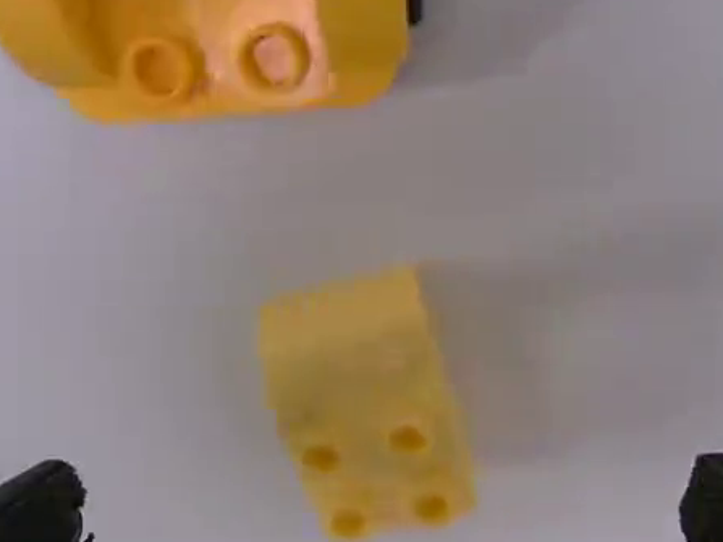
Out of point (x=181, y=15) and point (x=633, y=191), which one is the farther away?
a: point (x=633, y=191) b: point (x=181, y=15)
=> a
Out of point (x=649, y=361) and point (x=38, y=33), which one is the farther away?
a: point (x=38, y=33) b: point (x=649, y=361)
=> b
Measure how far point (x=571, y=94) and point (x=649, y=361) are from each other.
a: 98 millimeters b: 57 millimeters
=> b
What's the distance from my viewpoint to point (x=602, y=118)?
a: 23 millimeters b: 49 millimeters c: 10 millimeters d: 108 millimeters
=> d
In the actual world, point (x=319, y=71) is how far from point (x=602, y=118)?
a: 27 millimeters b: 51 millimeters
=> b
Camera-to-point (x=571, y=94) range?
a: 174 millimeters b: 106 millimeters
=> b
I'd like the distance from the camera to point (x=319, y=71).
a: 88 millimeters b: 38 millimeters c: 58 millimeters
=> a
